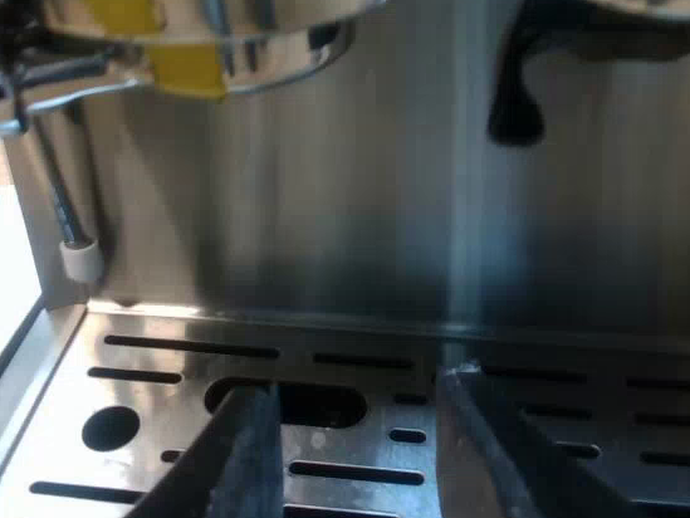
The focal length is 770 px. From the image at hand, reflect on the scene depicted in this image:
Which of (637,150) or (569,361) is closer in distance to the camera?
(637,150)

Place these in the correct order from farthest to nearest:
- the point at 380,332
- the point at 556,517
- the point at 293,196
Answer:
the point at 380,332, the point at 293,196, the point at 556,517

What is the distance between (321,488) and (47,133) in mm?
143

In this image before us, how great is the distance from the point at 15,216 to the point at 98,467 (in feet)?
0.537

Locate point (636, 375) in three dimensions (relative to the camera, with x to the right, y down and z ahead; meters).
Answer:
(0.101, 0.040, 0.269)

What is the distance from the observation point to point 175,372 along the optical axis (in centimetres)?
27.5

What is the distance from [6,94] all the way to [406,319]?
17.0cm

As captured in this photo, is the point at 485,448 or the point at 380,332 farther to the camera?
the point at 380,332

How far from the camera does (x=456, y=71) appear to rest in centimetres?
22.4

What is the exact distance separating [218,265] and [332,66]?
0.301 feet

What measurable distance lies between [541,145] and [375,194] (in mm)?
55

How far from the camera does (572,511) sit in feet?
0.231

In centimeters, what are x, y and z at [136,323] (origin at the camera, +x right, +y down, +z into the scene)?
(-7.9, 2.5, 29.4)

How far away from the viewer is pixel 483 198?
25.0 centimetres

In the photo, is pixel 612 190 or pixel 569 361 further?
pixel 569 361

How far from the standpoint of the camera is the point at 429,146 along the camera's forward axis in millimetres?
240

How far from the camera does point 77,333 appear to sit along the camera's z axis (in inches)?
11.50

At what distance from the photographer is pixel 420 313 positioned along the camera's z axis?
0.934 ft

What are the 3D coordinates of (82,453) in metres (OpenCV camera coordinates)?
(-0.085, 0.063, 0.249)

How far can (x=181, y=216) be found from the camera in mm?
269

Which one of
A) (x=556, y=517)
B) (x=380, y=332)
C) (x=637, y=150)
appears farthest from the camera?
(x=380, y=332)

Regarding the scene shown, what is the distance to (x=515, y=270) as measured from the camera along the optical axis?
26.7cm

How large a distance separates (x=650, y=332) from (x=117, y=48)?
208mm
